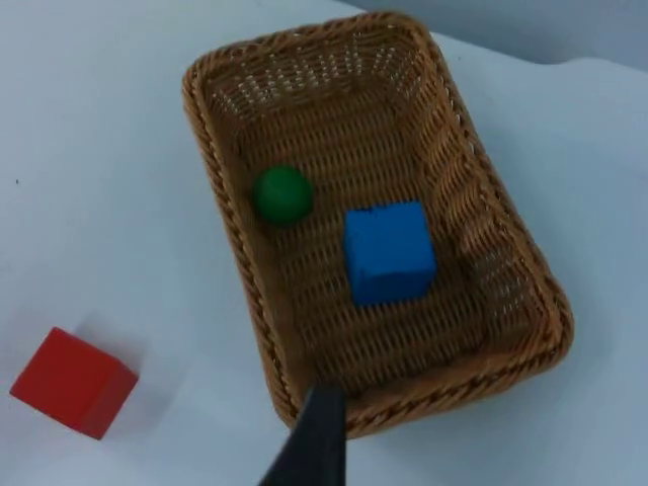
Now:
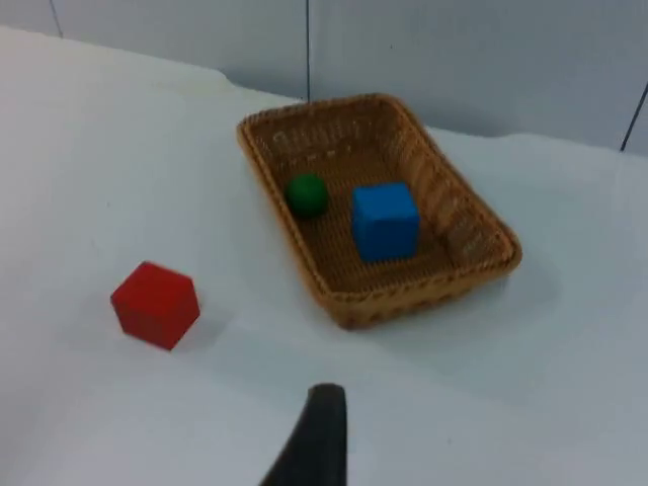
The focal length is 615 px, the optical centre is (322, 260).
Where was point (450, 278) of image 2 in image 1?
[472, 385]
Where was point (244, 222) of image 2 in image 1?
[198, 216]
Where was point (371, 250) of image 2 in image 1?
[366, 294]
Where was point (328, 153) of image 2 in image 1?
[317, 98]
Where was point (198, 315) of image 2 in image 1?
[136, 382]
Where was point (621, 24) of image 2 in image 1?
out of view
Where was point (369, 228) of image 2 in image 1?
[364, 280]
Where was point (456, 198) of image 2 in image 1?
[489, 218]
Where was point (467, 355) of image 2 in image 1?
[481, 452]
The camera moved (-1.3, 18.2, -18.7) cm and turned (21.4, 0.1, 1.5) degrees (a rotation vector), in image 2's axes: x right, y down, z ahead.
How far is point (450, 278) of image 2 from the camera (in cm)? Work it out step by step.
Same point in image 1: (472, 385)
Lens distortion: small
Without the rotation = (472, 385) rotated by (-21.4, -0.1, -1.5) degrees = (503, 652)
Shift in y = 652 - 278 = 374 px
Pixels from centre = 652 - 260 = 392 px
Depth = (focal length × move down - pixels from centre × move ahead) / shift = (615 × 18.2 - 392 × (-18.7)) / 374 = (11193 - (-7330.4)) / 374 = 18523.4 / 374 = 49.5 cm
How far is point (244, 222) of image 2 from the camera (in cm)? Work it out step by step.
Same point in image 1: (198, 216)
Lens distortion: small
Without the rotation = (198, 216) rotated by (-21.4, -0.1, -1.5) degrees = (193, 455)
Shift in y = 455 - 222 = 233 px
Pixels from centre = 455 - 260 = 195 px
Depth = (focal length × move down - pixels from centre × move ahead) / shift = (615 × 18.2 - 195 × (-18.7)) / 233 = (11193 - (-3646.5)) / 233 = 14839.5 / 233 = 63.7 cm
